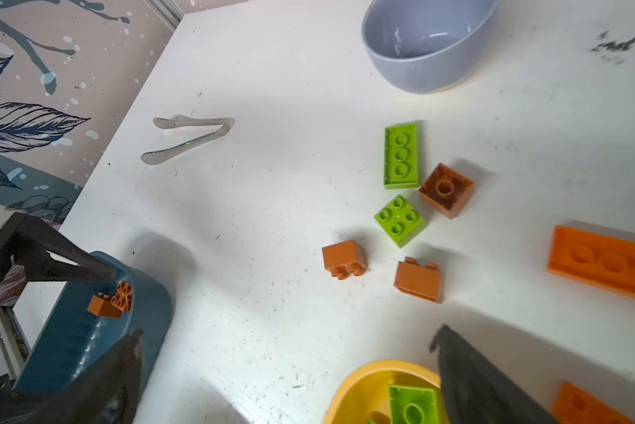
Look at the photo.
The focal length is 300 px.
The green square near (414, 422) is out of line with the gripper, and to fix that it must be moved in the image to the left.
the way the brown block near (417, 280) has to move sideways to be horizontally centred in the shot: left.
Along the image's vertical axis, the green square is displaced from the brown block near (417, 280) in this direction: down.
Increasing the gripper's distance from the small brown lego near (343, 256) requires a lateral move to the left.
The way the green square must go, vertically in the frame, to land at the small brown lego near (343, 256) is up.
